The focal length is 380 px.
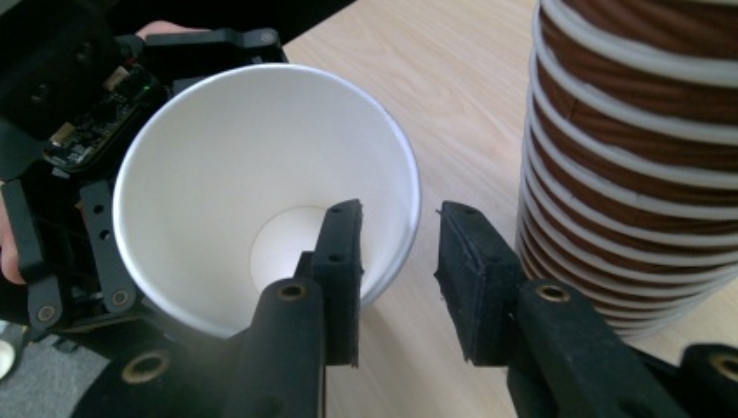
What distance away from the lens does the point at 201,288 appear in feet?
0.358

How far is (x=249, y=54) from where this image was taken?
0.523ft

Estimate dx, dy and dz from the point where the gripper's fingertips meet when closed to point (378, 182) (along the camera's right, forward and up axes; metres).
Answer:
(-0.005, 0.020, 0.018)

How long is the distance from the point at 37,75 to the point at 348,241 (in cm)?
11.5

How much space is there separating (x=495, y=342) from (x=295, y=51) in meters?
0.420

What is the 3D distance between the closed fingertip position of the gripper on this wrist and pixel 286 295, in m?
0.051

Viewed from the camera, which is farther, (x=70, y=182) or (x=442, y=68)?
(x=442, y=68)

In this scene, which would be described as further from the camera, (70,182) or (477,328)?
(70,182)

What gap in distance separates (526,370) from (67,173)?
163 mm

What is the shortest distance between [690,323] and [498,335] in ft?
0.586

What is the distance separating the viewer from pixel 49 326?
0.383 ft

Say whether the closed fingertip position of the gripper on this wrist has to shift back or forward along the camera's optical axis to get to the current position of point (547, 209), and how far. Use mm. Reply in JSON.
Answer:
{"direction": "forward", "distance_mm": 28}

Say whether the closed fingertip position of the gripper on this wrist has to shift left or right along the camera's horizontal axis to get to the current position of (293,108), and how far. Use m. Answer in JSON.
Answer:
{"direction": "left", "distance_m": 0.037}

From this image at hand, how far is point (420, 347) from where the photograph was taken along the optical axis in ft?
0.731

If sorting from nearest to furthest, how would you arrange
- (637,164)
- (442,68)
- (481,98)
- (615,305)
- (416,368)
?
1. (637,164)
2. (615,305)
3. (416,368)
4. (481,98)
5. (442,68)

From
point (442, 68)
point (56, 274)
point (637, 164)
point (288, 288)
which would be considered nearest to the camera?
point (288, 288)

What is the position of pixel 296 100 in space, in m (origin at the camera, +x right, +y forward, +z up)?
(-0.026, 0.139, 0.040)

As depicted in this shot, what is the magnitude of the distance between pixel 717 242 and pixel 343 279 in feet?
0.346

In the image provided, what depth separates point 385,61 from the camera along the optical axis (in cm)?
37.2

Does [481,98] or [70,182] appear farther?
[481,98]

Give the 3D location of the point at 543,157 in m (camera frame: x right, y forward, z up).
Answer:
(0.058, 0.124, 0.017)

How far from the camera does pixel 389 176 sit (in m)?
0.123

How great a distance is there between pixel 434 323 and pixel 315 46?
33.2 centimetres

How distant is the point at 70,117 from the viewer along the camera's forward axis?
132 mm

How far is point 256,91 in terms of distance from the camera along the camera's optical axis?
0.136m

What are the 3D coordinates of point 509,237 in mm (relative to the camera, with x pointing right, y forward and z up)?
(91, 243, -18)

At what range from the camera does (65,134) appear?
131 millimetres
